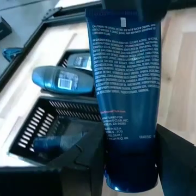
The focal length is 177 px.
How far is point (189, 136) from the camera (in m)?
0.249
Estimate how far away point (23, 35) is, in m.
2.705
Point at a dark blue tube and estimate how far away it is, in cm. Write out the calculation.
Pixel: (126, 93)
Edges: (97, 102), (158, 97)
Size in pixels = √((158 - 97)² + (102 - 97)²) = 61 px
Actual size ≈ 3.1 cm
Depth = focal length · actual size / size in pixels = 177 · 3.1 / 61 = 9.0 cm
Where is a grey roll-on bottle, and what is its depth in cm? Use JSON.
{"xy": [62, 80], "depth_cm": 28.6}
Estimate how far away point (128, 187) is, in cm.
8.8
